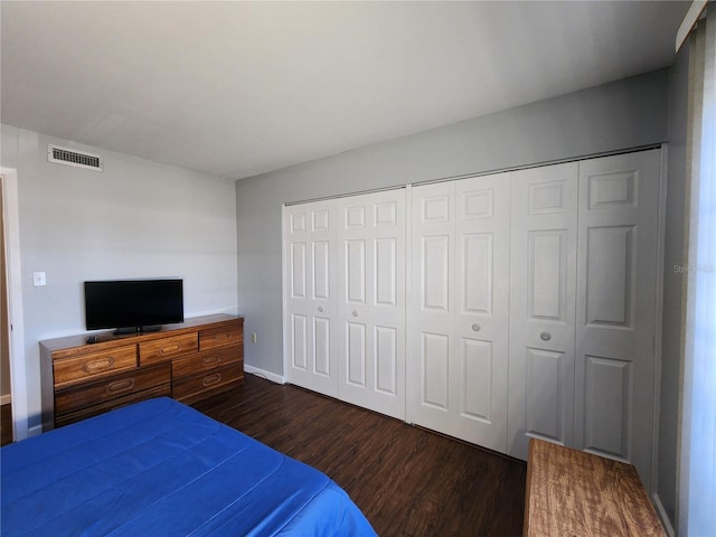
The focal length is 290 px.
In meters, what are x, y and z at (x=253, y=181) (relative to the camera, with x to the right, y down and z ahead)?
(-1.30, -1.08, 3.62)

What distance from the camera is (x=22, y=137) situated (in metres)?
2.32

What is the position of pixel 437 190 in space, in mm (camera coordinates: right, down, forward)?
(648, -629, 2363)

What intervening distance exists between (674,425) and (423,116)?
2289 millimetres

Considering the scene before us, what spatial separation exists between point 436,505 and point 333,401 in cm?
148

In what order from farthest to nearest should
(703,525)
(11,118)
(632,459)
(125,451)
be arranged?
(11,118)
(632,459)
(125,451)
(703,525)

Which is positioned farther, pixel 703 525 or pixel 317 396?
pixel 317 396

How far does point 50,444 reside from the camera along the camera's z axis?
1.37 m

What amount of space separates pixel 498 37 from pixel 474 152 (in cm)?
85

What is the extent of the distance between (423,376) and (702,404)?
161 centimetres

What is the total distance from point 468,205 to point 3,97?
3.18m

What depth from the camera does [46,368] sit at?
2.26 m

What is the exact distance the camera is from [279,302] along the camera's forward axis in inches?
135

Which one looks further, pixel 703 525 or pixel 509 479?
pixel 509 479

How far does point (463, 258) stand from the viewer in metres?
2.25

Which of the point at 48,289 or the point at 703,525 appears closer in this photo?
the point at 703,525

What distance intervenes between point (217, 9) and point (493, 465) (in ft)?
9.87

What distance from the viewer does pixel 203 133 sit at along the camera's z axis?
2432 mm

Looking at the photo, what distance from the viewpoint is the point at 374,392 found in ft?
9.05

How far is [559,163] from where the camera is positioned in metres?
1.91

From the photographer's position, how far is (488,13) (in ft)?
4.17

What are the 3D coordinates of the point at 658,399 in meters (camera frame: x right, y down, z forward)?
(1.67, 0.73, 1.63)

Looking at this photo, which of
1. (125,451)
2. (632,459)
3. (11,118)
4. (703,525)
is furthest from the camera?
(11,118)
